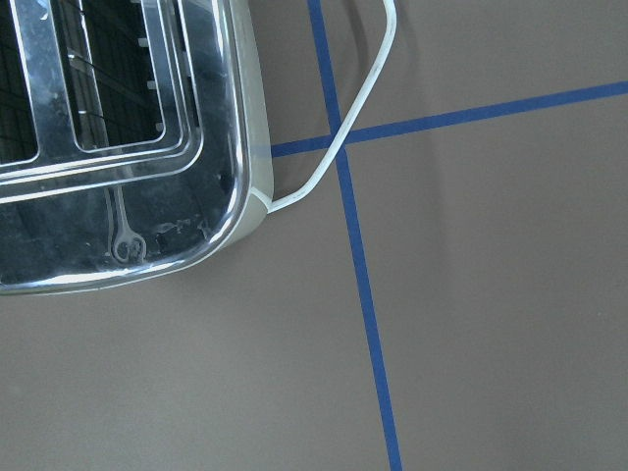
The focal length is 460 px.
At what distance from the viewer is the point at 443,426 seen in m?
0.393

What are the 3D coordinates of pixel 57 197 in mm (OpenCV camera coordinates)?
(-107, -17, 189)

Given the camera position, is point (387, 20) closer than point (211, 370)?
Yes

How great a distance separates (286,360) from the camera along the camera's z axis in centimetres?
38.6

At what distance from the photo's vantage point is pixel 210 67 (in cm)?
18.7

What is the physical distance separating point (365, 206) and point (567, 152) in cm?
17.1

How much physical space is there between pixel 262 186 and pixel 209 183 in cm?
11.5

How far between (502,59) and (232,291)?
0.951 ft

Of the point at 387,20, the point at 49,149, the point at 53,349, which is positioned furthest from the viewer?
the point at 53,349

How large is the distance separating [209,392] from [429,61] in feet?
1.078

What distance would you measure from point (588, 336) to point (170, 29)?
393 millimetres

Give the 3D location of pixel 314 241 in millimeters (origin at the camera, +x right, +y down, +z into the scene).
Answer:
(0, 4, 377)

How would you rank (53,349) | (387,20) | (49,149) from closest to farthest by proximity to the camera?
(49,149)
(387,20)
(53,349)

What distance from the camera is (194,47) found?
186 mm

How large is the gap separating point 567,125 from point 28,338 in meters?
0.479

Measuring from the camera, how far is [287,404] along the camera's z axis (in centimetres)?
38.9

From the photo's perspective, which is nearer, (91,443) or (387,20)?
(387,20)

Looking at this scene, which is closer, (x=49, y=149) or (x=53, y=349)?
(x=49, y=149)

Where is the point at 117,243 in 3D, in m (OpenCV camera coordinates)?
(-0.083, 0.003, 0.193)

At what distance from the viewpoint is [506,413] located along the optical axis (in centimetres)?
39.3

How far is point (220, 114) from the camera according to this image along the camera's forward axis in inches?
7.44

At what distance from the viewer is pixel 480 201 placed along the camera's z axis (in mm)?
375

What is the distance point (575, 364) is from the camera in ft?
1.277
